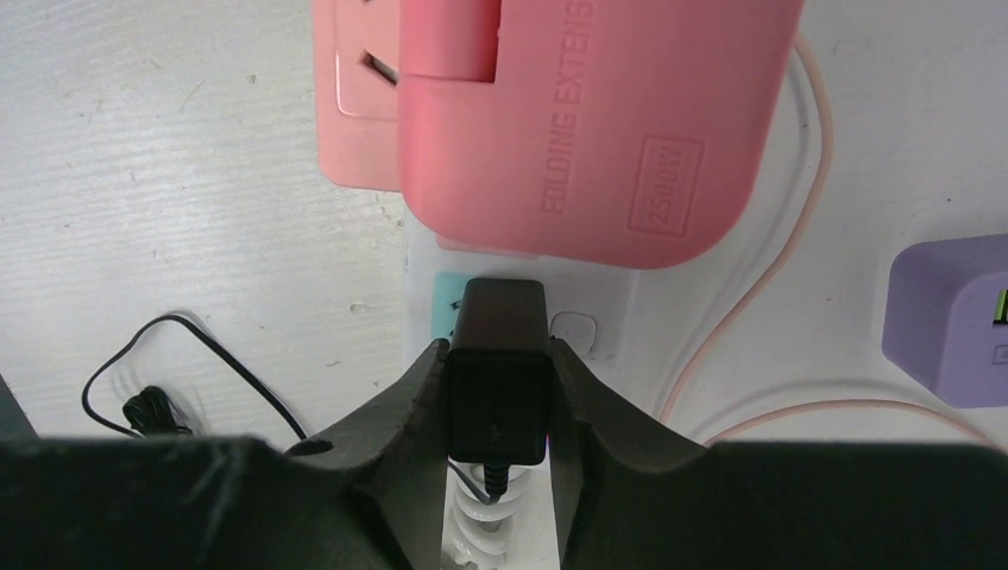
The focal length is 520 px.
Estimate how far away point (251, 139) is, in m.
0.19
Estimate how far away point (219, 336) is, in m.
0.22
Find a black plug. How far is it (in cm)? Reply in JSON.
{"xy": [498, 367], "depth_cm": 12.1}
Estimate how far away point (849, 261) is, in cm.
18.5
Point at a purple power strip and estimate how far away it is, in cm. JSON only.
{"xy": [946, 311], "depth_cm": 16.0}
